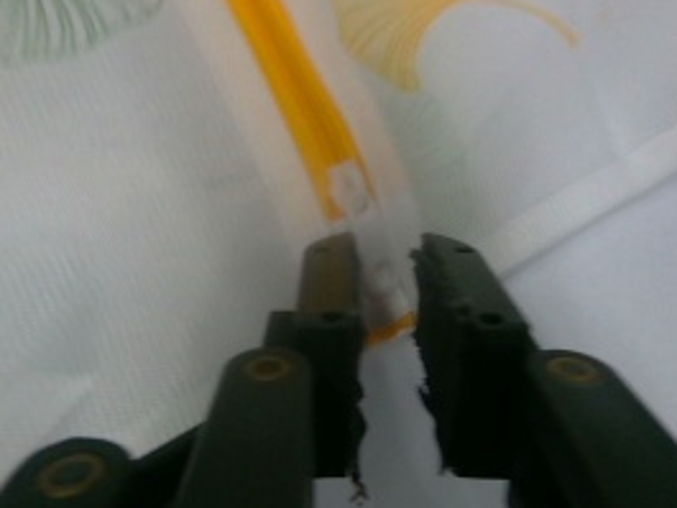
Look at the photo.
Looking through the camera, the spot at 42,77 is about 4.3 inches away.
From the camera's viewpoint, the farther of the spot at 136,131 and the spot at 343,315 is the spot at 136,131.
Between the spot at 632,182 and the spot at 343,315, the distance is 4.4 inches.
